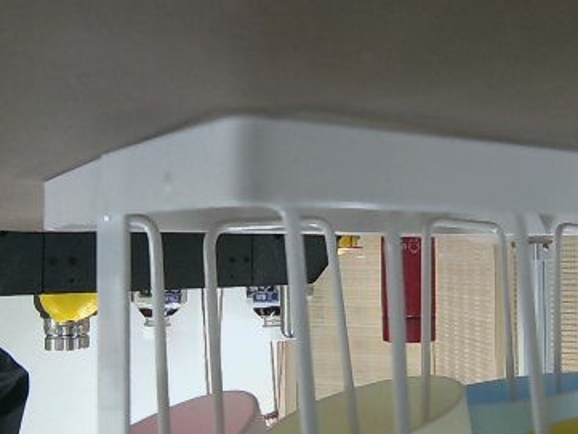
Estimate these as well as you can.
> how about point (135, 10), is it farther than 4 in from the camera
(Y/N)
N
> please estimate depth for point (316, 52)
Estimated at 0.083 m.
